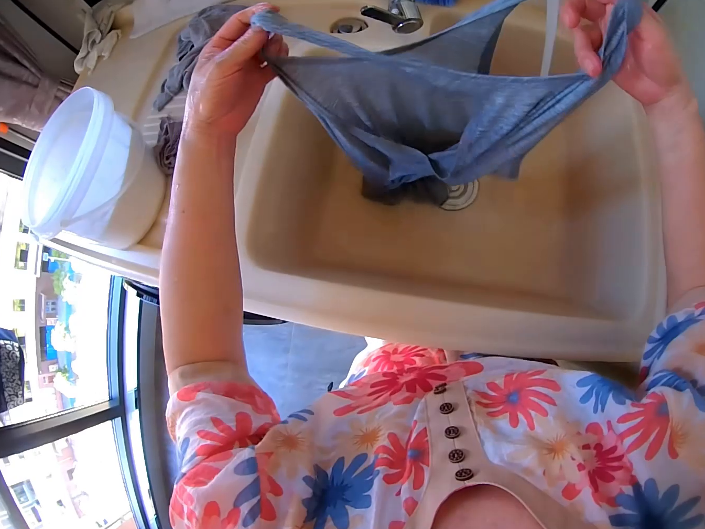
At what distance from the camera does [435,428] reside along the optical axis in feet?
0.685

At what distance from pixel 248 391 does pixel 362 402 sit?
10.7cm

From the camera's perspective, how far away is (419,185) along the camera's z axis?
599 millimetres

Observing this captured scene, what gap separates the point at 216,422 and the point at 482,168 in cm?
36.2

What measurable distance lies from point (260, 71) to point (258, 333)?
1119 mm

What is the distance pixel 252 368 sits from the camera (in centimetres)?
125.0

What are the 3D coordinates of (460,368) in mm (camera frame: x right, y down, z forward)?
(109, 108, 306)

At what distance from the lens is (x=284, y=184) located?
45.8cm

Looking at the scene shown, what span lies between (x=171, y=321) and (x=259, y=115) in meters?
0.312

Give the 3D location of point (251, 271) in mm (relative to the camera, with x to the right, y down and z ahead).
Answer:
(-129, 9, 397)

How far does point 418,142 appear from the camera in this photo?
0.458 m

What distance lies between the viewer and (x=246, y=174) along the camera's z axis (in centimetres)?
40.7

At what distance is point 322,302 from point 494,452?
0.831 feet

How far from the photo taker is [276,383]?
50.63 inches

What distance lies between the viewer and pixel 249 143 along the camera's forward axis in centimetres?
41.0

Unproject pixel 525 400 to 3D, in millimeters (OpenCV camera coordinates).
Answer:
(128, 105, 203)

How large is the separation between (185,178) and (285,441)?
213 mm

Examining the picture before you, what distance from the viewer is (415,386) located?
29.6 cm
